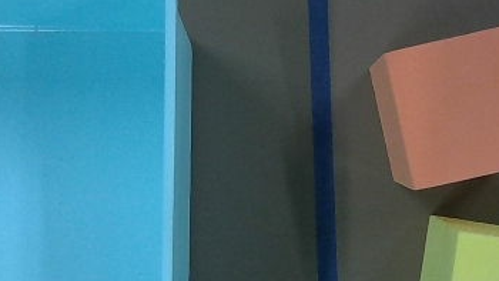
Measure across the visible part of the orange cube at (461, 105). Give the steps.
True size ≈ 6.0 cm
Edges: (446, 38), (477, 176)
Size in pixels = √((477 − 446)² + (176 − 38)²) = 141 px
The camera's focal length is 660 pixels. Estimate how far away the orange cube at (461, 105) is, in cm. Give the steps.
Distance from the camera = focal length × true size ÷ size in pixels = 660 × 6.0 ÷ 141 = 28.1 cm
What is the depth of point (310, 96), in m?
0.339
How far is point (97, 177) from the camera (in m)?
0.335
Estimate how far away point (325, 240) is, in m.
0.339
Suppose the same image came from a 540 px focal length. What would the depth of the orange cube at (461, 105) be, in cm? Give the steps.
Distance from the camera = focal length × true size ÷ size in pixels = 540 × 6.0 ÷ 141 = 23.0 cm
